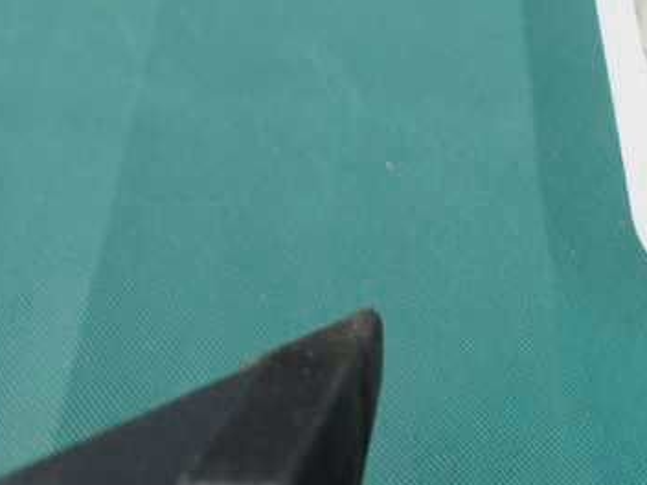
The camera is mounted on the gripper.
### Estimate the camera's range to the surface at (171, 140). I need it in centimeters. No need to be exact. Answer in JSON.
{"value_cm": 36}

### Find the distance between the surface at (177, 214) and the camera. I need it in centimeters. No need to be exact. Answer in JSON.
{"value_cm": 34}

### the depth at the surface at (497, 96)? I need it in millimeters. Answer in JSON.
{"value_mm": 377}

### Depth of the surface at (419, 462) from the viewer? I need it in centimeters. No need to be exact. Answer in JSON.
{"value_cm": 29}

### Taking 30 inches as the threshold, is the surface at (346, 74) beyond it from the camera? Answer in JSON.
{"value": false}

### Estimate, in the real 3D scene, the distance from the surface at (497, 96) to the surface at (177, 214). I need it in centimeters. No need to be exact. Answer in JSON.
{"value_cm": 11}

